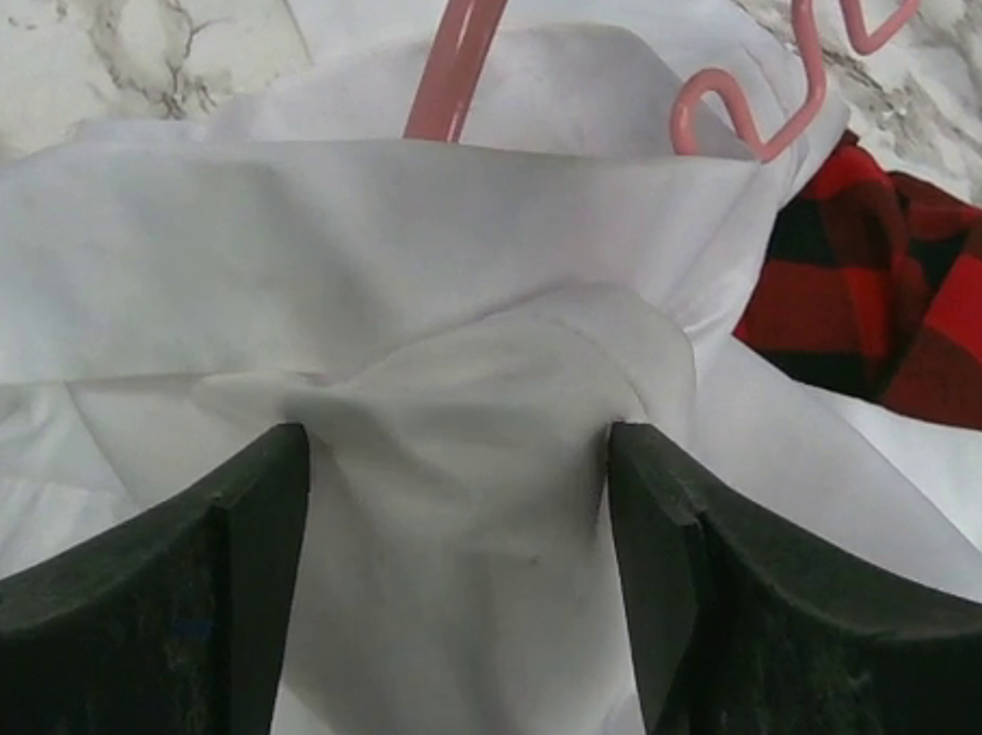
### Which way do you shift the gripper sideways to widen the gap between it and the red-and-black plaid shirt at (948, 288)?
left

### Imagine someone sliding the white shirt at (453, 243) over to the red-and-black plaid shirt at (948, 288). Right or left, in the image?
right

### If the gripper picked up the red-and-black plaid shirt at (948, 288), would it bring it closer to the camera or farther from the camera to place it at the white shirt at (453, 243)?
closer

